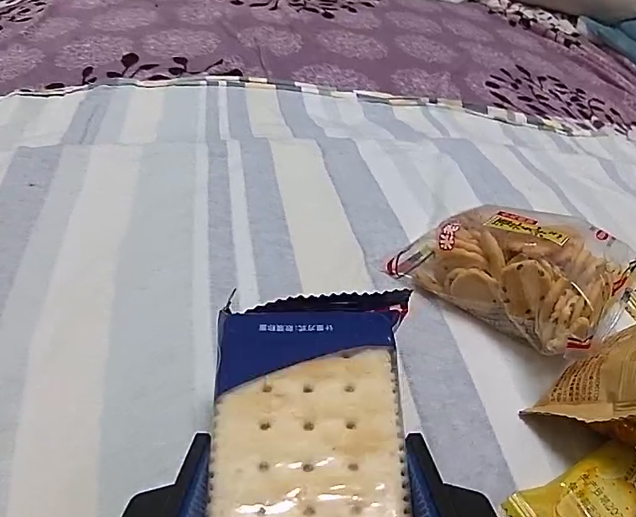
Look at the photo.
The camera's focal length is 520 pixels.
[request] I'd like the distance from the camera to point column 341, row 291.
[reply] 8.7 inches
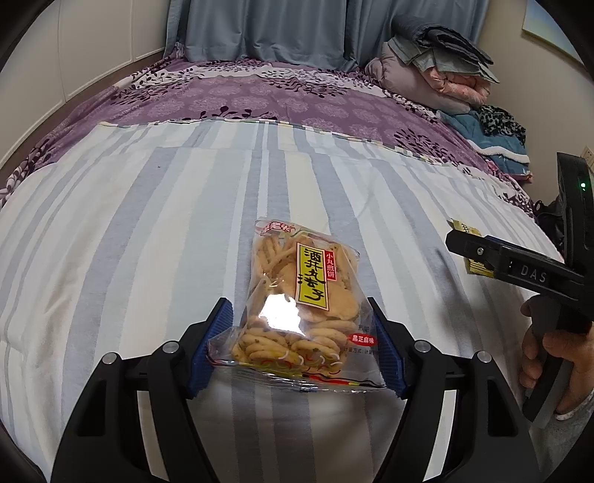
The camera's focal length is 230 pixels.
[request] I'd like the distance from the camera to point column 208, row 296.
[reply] 5.1 inches
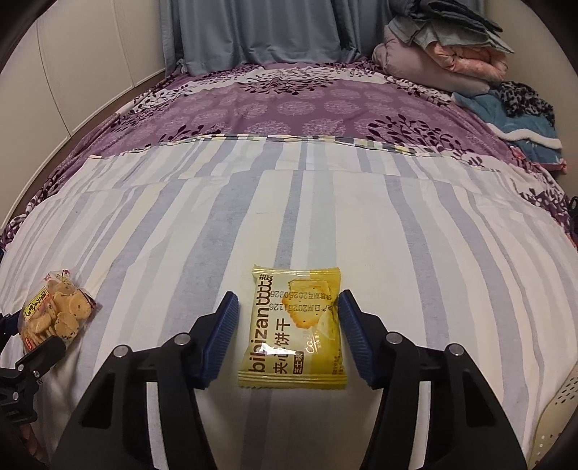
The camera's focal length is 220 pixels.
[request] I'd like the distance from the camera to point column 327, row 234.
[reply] 6.4 inches
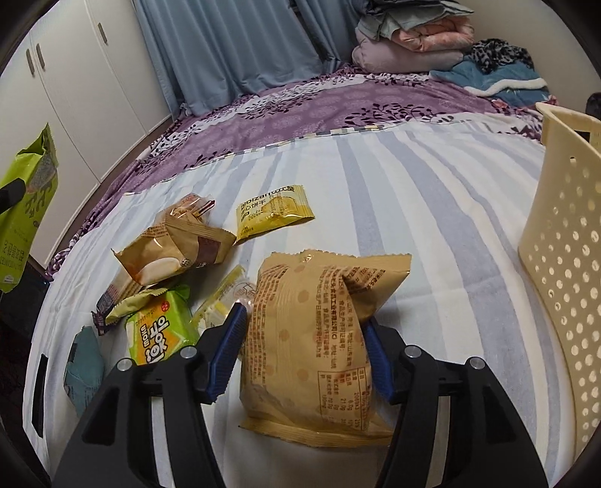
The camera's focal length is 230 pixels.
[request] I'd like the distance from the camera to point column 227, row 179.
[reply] 12.8 inches
